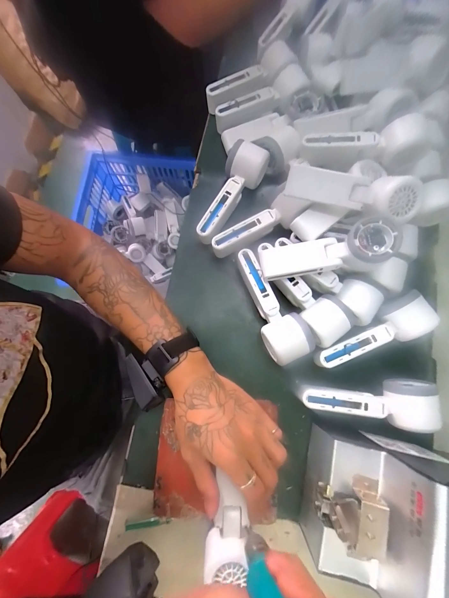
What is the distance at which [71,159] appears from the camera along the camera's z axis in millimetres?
1135

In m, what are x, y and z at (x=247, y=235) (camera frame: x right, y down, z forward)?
(0.034, -0.094, 0.365)

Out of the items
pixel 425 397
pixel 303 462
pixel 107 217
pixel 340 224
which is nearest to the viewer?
pixel 425 397

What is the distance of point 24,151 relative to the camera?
1047mm

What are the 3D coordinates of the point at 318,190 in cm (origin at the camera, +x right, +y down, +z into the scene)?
(12.1, -13.9, 32.0)

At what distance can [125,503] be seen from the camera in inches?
12.73

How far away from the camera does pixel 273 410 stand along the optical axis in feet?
1.039

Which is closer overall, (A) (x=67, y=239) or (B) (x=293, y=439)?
(A) (x=67, y=239)

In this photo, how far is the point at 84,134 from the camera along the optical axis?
3.523 ft

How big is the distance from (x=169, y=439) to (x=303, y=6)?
744 millimetres

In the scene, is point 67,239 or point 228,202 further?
point 228,202

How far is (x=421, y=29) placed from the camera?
1.281ft

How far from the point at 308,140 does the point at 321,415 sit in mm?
387

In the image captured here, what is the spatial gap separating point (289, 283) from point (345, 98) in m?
0.305

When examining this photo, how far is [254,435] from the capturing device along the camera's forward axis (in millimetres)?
264

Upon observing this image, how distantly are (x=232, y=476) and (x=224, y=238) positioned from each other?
0.288m

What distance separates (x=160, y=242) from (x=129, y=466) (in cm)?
66.3

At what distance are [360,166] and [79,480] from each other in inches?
27.40

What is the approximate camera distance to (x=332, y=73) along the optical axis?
0.374 meters

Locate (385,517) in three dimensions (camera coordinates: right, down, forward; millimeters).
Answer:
(149, 203, 231)

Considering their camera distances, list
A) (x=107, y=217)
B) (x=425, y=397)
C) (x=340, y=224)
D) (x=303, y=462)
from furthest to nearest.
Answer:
1. (x=107, y=217)
2. (x=340, y=224)
3. (x=303, y=462)
4. (x=425, y=397)

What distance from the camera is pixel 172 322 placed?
0.316 m
